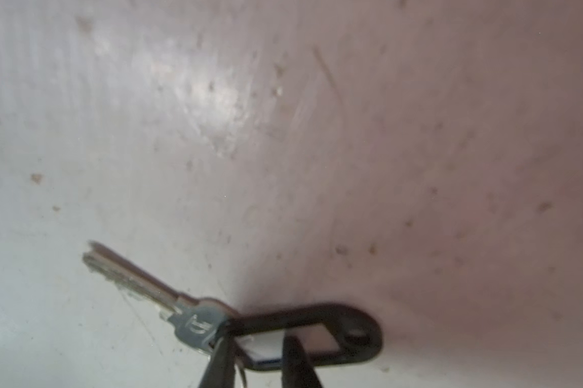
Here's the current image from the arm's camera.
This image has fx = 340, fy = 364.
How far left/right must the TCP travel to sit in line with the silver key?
0.7 in left, approximately.

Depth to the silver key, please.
Looks like 4.0 in.

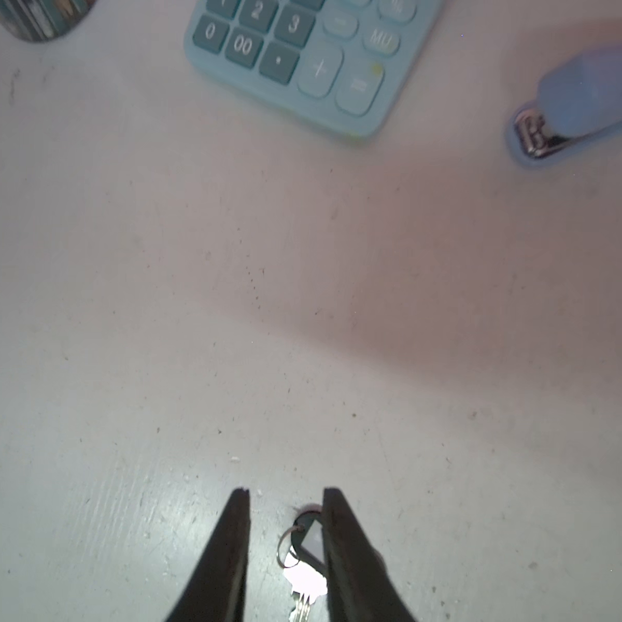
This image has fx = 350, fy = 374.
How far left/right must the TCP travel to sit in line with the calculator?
0.7 in right, approximately.

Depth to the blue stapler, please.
Looks like 5.1 in.

